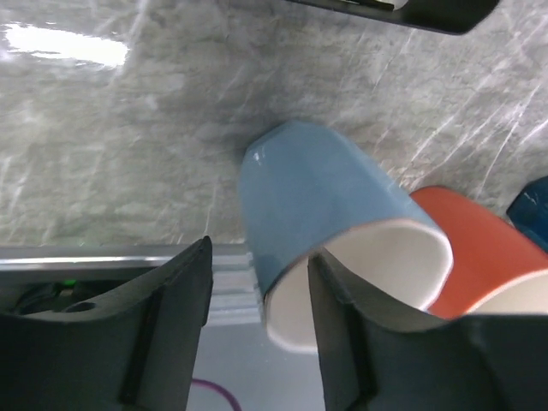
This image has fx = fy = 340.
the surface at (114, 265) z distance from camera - 0.238 m
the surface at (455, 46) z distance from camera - 0.202 m
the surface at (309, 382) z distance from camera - 0.430 m
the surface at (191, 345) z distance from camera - 0.113 m
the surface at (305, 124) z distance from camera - 0.200 m
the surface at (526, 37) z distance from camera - 0.209 m
